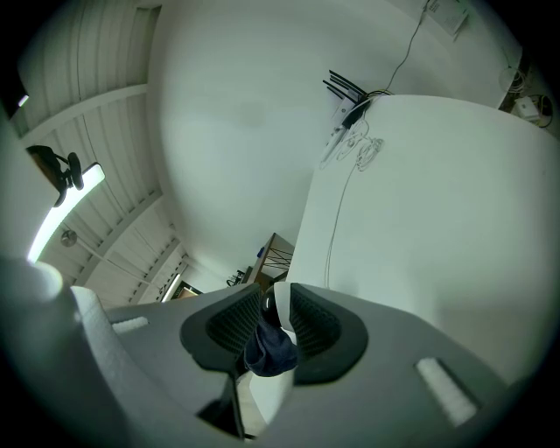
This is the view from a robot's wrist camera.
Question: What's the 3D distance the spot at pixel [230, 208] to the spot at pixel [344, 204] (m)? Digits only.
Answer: 1.422

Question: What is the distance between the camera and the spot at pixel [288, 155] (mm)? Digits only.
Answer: 925

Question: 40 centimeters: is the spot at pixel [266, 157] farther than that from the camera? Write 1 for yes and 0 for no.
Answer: 1

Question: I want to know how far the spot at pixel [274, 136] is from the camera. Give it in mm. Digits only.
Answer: 849

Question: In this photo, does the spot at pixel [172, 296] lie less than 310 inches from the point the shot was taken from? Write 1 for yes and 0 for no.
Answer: 1

